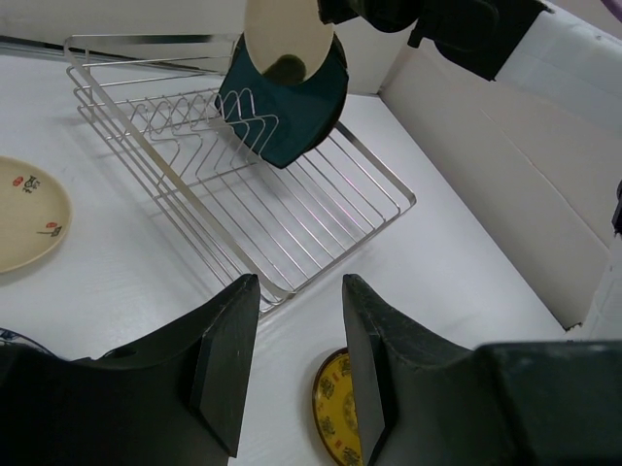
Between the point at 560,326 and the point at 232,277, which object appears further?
the point at 560,326

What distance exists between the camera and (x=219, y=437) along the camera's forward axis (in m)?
0.088

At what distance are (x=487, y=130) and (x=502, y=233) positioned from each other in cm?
23.3

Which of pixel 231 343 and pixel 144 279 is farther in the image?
pixel 144 279

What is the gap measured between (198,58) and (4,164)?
0.394 metres

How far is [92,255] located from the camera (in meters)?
0.406

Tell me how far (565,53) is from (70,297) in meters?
0.474

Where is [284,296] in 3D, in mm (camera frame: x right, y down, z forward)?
(-29, 58, 377)

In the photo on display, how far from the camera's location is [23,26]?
538 millimetres

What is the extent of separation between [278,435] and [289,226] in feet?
0.938

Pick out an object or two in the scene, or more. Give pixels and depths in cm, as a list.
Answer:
- rack (321, 218): 61.3 cm
- dark teal round plate (296, 121): 54.8 cm

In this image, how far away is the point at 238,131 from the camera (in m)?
0.600

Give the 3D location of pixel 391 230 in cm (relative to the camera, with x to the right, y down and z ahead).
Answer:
(13.8, -1.4, 67.9)

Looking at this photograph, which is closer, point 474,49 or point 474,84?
point 474,49

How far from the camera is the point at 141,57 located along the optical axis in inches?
25.67

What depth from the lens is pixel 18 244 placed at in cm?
37.4

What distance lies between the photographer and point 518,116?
0.785 meters

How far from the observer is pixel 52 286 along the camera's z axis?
0.369m
